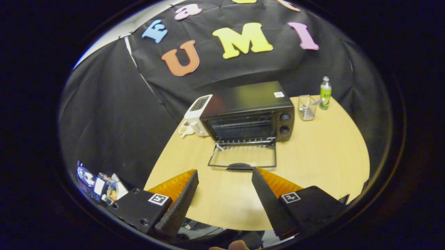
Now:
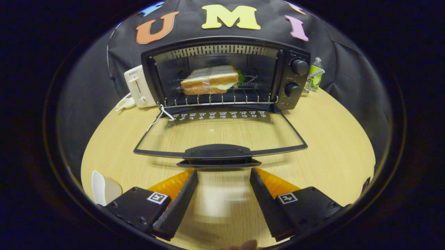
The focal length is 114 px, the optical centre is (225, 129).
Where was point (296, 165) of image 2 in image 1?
[276, 173]
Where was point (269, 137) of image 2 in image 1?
[268, 158]
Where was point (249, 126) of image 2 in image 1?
[260, 151]
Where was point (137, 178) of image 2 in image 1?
[206, 176]
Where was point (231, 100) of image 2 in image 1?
[251, 138]
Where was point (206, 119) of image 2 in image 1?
[239, 147]
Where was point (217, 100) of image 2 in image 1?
[244, 138]
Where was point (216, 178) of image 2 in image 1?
[240, 175]
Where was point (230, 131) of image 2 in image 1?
[250, 154]
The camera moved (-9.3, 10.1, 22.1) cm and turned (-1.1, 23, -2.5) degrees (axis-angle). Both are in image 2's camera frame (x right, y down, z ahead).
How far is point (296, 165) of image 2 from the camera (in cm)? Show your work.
In image 1: (276, 173)
Lens distortion: too large to triangulate
Depth by eye ≈ 15.3 cm
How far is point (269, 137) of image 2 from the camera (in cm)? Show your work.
In image 1: (268, 158)
Lens distortion: too large to triangulate
Depth by eye ≈ 20.3 cm
